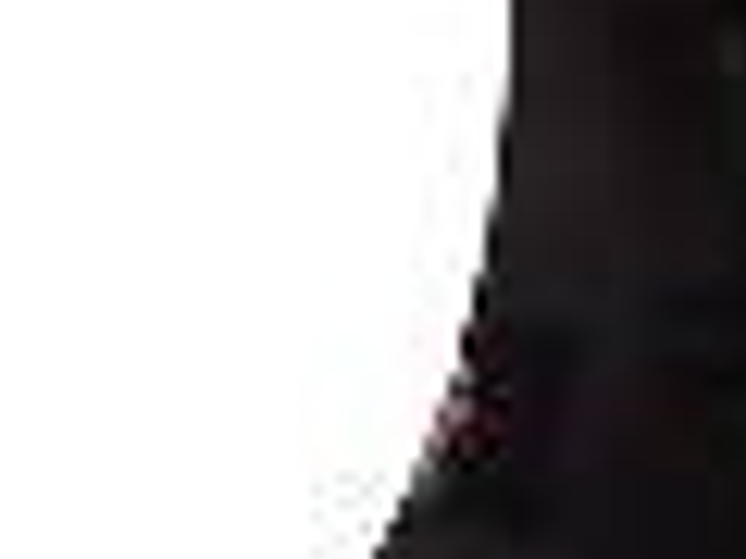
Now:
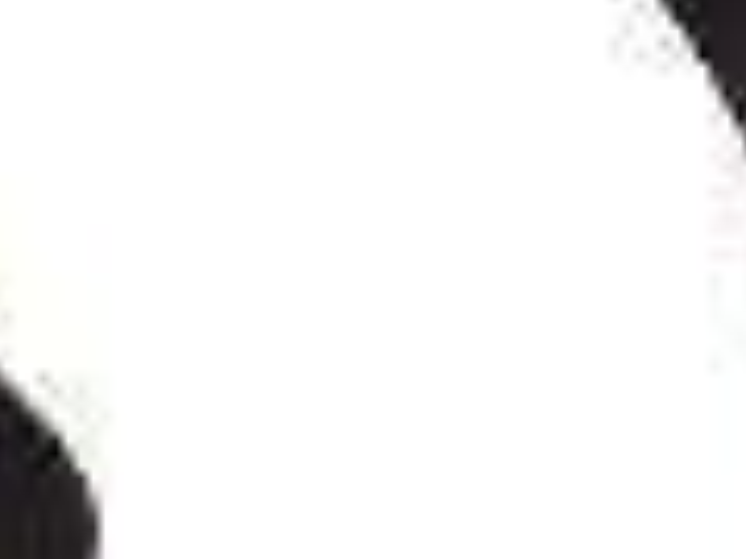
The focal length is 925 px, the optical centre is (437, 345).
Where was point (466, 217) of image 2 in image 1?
out of view
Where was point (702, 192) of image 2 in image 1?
out of view
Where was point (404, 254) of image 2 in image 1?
out of view
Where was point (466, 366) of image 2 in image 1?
out of view
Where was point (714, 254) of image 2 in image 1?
out of view
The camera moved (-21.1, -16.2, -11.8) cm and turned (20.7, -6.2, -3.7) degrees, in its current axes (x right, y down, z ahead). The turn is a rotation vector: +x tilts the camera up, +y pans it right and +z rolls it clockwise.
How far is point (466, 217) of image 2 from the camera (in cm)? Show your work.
Same point in image 1: out of view, so can't triangulate
Depth by eye ≈ 56.4 cm
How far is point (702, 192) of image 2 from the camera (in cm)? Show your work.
Same point in image 1: out of view, so can't triangulate
Depth by eye ≈ 69.2 cm
